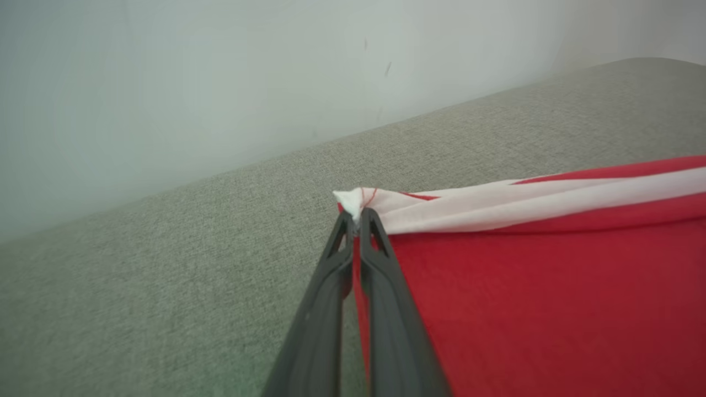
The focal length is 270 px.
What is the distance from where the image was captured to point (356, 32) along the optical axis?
32.1cm

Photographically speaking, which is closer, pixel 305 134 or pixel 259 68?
pixel 259 68

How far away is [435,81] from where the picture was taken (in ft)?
1.313

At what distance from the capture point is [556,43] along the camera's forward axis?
0.435 m

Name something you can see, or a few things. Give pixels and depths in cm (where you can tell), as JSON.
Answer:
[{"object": "garment", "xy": [551, 286]}, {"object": "pale wall", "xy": [220, 82], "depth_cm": 29.8}]

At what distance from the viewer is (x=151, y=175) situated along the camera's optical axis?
1.057 feet

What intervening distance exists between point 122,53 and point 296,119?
186mm

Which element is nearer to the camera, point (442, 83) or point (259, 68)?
point (259, 68)

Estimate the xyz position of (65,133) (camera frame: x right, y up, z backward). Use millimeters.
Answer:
(-298, 60, -266)

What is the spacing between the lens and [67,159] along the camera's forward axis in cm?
27.9

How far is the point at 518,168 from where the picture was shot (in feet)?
0.568

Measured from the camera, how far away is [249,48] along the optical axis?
29.0cm

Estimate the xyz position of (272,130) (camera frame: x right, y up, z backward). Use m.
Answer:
(-0.102, 0.078, -0.350)

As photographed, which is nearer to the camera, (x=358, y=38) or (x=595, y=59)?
(x=358, y=38)

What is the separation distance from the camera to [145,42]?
0.832 feet

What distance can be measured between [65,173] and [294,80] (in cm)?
27.7

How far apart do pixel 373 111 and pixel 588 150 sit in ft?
0.858

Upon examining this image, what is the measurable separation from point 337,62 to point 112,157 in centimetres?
28.2
